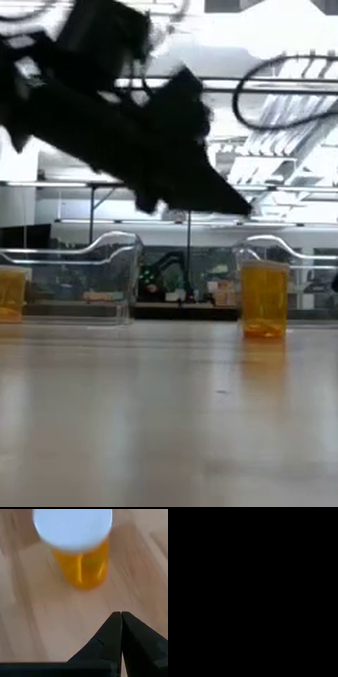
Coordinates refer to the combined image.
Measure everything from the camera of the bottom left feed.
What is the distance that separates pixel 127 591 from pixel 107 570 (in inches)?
0.94

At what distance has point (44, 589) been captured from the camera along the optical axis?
0.168 m

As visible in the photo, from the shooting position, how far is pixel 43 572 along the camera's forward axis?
0.174 m

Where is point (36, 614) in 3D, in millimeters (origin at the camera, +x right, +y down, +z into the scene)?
(-36, 16, 160)

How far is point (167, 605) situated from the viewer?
0.149m

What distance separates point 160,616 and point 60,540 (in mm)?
93

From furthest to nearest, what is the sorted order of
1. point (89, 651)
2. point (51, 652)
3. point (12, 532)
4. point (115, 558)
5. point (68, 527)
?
point (12, 532) > point (115, 558) > point (51, 652) > point (68, 527) > point (89, 651)

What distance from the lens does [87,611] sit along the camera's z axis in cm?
15.6

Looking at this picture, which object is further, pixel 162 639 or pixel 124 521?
pixel 124 521

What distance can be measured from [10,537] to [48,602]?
3.09 inches

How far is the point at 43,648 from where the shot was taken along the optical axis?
15.0cm

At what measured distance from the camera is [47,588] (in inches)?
6.60

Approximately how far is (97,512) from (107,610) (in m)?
0.075

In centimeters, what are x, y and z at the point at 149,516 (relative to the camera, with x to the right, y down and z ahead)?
(6.2, -7.3, 18.3)

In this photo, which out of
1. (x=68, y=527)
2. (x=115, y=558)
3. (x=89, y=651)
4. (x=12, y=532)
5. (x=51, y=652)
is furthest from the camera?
(x=12, y=532)

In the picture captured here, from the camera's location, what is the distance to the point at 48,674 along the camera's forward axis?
0.036m

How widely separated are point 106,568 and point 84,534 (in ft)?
0.190

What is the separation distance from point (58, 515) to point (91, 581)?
2.24 inches

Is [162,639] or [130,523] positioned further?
[130,523]

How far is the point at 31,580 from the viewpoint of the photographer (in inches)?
6.79

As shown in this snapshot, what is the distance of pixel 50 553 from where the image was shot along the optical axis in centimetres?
18.1

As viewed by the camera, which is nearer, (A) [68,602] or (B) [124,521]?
(A) [68,602]

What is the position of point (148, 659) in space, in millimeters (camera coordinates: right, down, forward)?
(20, 20, 59)
